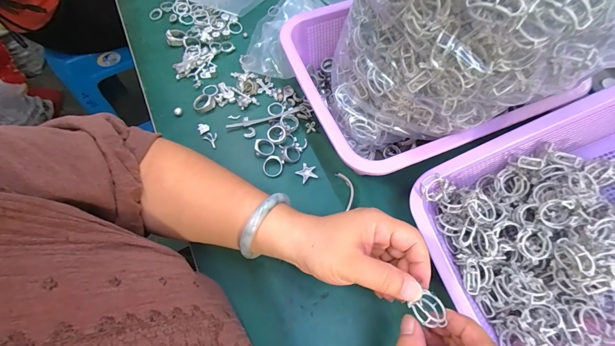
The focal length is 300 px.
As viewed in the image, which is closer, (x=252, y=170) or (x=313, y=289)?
(x=313, y=289)

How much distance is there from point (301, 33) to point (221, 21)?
16.0 cm

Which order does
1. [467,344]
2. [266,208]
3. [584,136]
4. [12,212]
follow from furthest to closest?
[584,136]
[266,208]
[467,344]
[12,212]

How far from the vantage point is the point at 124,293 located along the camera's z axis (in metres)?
0.187

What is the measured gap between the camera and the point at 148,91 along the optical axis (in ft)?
1.322

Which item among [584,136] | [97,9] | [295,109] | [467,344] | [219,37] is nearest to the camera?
[467,344]

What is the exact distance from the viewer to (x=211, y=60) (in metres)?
0.425

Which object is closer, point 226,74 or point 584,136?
point 584,136

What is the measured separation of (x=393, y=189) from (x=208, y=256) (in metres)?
0.219

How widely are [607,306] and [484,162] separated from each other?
148 millimetres

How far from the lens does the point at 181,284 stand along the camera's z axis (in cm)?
22.8

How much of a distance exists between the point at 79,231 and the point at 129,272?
0.135 feet

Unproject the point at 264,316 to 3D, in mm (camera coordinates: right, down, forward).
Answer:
(-42, 142, 298)

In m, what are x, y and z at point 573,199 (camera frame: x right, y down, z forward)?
(0.220, 0.022, 0.248)

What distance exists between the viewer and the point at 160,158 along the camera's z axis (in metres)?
0.279

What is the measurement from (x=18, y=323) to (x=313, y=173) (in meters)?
0.268

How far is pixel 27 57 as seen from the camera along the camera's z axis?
1232 mm

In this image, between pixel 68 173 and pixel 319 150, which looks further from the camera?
pixel 319 150

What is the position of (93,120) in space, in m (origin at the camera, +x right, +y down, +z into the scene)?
(-0.184, -0.045, 0.258)

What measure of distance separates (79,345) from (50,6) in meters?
0.729

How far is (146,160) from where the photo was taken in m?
0.275

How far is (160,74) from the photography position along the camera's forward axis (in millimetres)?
415

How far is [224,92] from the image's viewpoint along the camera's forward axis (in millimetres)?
402
